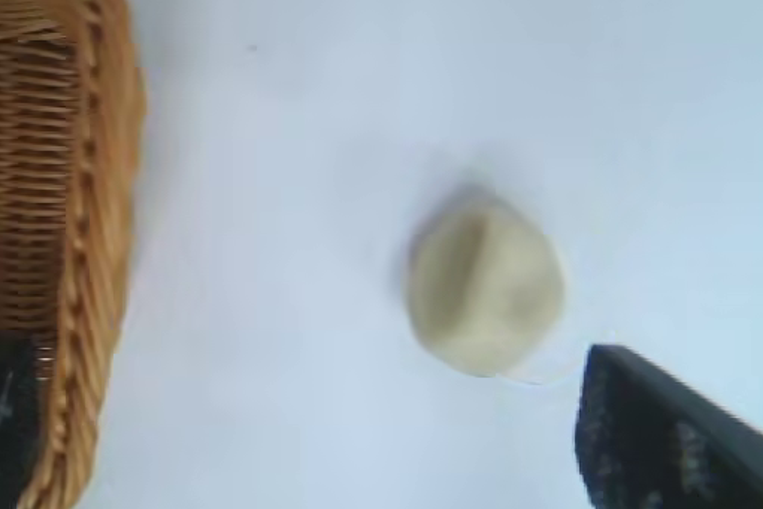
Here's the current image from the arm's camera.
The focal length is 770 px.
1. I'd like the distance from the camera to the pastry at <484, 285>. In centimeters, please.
28.2 centimeters
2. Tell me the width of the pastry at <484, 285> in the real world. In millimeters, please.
63 millimeters
